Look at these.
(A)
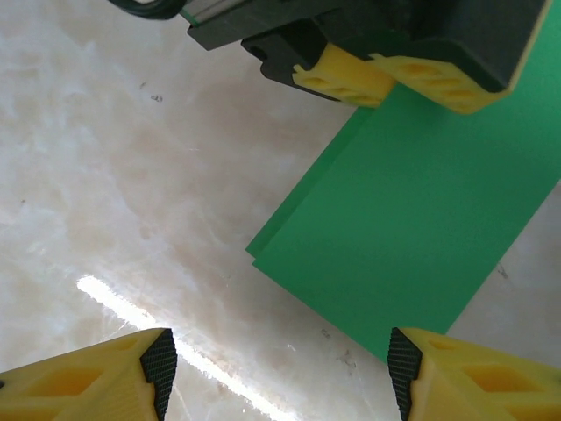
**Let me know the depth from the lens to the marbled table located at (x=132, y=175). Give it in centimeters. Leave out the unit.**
16.6

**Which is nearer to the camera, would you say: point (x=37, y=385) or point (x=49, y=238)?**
point (x=37, y=385)

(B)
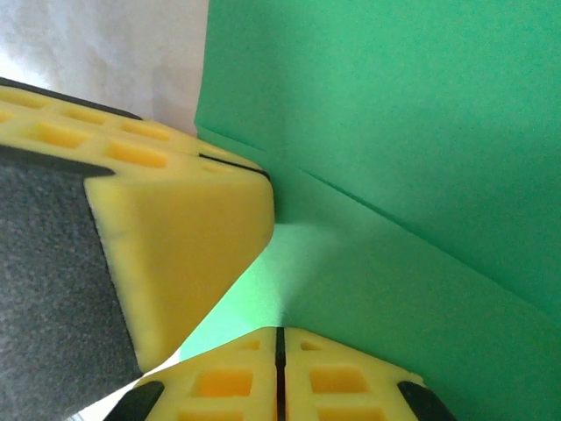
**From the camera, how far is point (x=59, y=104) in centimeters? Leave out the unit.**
7.2

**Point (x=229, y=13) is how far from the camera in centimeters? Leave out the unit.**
7.2

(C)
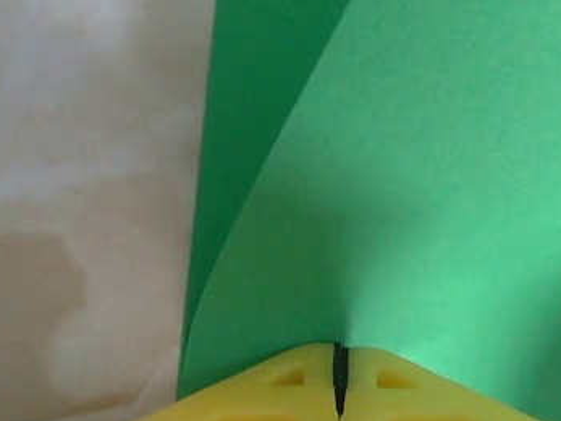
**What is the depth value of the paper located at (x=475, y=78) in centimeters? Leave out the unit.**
8.6

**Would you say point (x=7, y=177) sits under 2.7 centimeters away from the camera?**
no

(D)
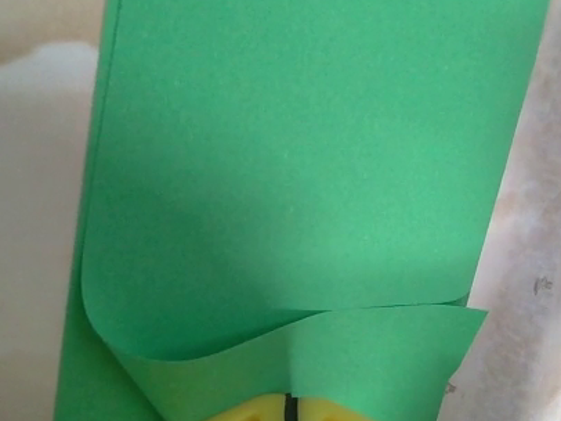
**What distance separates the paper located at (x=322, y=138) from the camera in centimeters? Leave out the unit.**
8.5

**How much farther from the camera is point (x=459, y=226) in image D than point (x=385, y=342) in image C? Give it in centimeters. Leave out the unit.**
2.2

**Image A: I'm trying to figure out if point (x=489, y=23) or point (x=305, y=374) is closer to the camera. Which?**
point (x=489, y=23)

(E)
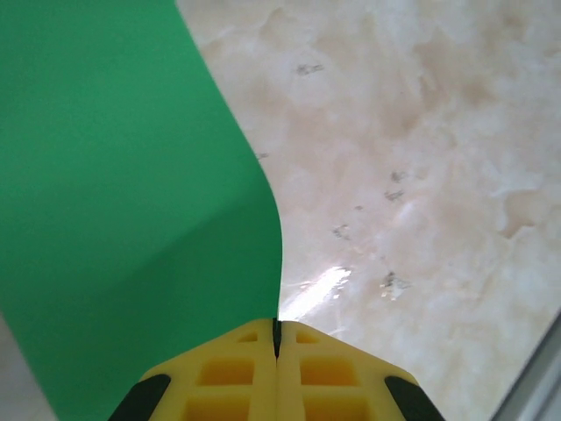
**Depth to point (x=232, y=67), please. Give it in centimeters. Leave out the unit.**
14.9

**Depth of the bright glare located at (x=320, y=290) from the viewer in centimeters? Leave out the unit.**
15.8

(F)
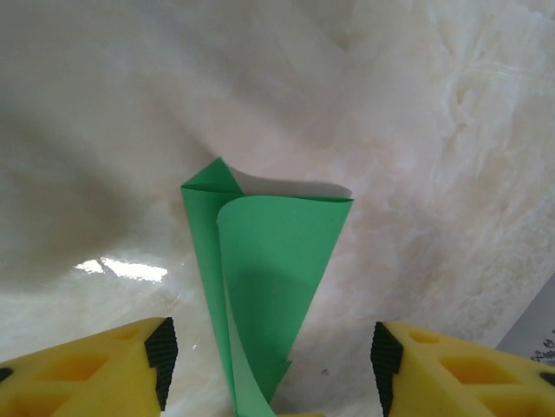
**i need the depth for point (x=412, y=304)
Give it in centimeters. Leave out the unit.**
26.0

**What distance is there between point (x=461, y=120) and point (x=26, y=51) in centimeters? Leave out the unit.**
18.5

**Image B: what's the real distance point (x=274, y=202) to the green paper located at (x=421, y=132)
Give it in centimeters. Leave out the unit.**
3.6

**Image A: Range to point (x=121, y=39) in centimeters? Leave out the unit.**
17.2

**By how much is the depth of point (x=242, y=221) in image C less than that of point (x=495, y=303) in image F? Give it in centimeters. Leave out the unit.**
33.2

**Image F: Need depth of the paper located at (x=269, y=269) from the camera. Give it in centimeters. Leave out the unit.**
14.2

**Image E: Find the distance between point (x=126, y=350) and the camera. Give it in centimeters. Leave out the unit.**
12.1

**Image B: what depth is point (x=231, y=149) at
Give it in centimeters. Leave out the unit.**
8.3

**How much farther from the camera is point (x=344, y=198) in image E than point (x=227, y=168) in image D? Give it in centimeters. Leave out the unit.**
9.2

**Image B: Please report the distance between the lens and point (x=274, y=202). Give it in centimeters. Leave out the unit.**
8.1

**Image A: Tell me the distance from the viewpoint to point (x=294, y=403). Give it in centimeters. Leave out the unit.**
15.5

